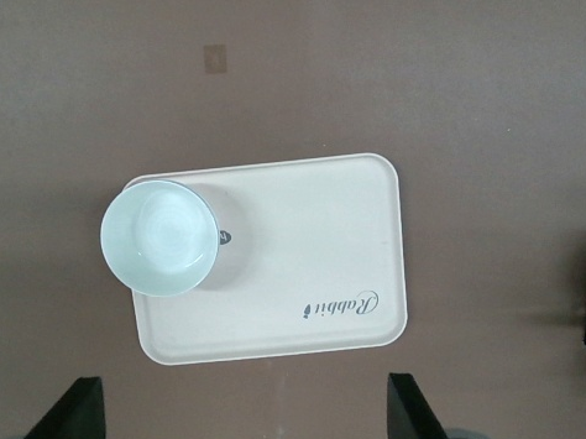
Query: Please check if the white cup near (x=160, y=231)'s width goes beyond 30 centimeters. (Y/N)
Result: N
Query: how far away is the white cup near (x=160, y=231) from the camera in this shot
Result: 52.1 centimeters
